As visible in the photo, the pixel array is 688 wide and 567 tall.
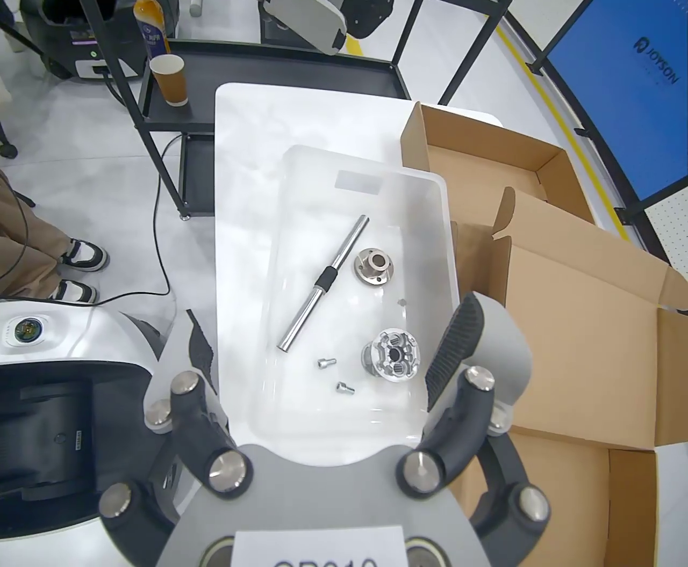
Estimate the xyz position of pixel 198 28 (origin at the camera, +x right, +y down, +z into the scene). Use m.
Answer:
(-0.778, -1.426, 1.388)

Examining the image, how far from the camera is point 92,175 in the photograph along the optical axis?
96.2cm

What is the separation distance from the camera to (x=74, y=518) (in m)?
0.39

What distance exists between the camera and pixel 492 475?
0.233ft

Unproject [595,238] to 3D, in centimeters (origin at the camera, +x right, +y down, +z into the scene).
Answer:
(34.2, -5.0, 31.9)

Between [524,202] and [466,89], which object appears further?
[466,89]

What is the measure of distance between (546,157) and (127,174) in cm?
135.4

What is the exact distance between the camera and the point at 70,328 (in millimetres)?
462

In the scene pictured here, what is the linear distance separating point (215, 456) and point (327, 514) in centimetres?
2.9

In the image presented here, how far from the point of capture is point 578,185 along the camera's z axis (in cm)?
44.1

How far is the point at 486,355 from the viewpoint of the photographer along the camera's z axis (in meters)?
0.08

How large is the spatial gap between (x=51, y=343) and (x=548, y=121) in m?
2.58

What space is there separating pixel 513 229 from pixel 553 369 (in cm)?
16.7

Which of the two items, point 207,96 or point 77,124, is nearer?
point 207,96

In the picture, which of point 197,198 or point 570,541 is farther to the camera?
point 197,198

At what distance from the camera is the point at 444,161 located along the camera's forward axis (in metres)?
0.48

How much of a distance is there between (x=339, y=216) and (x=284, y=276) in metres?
0.12

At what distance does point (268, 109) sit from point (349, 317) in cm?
38.2

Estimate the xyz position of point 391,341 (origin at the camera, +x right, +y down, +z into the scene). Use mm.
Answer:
(60, 70, 278)

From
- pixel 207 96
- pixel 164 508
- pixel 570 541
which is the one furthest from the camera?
pixel 207 96

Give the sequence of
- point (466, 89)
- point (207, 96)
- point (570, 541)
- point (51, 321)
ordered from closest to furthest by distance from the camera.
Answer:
point (570, 541), point (51, 321), point (207, 96), point (466, 89)

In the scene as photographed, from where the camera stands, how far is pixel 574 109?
1574mm

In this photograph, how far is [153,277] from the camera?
90.9 centimetres
